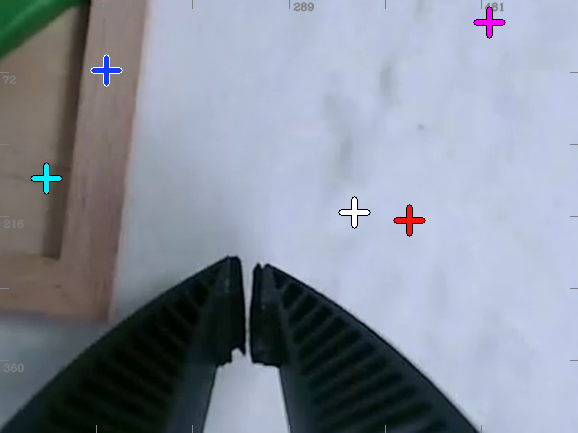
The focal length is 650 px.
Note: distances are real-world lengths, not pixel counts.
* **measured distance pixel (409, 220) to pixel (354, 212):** 1.2 cm
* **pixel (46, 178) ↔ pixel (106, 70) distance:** 2.3 cm
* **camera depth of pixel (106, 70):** 11.7 cm
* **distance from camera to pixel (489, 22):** 14.1 cm
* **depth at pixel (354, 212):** 13.5 cm
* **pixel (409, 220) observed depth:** 13.7 cm
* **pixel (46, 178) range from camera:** 12.1 cm
